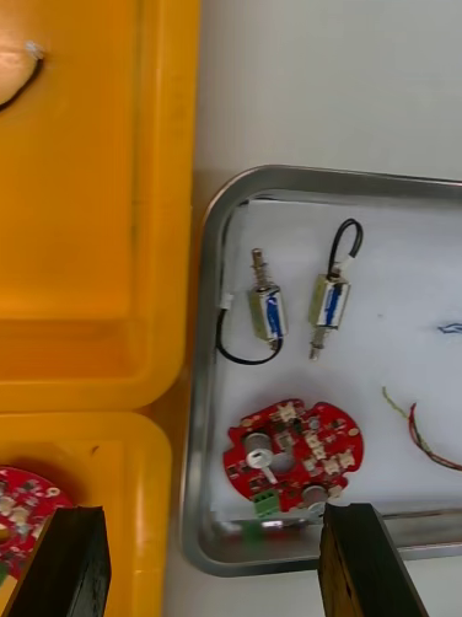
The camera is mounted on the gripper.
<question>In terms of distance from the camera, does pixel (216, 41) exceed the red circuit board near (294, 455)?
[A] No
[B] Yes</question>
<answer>A</answer>
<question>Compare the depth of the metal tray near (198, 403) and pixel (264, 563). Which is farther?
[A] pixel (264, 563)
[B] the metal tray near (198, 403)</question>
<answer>A</answer>
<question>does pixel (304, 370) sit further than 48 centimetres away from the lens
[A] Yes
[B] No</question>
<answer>B</answer>
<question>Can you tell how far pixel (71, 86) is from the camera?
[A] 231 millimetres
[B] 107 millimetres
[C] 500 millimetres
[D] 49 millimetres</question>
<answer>A</answer>
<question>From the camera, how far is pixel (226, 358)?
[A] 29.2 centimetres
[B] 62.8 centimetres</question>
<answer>A</answer>
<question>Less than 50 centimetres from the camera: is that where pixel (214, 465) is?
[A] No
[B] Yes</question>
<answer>B</answer>
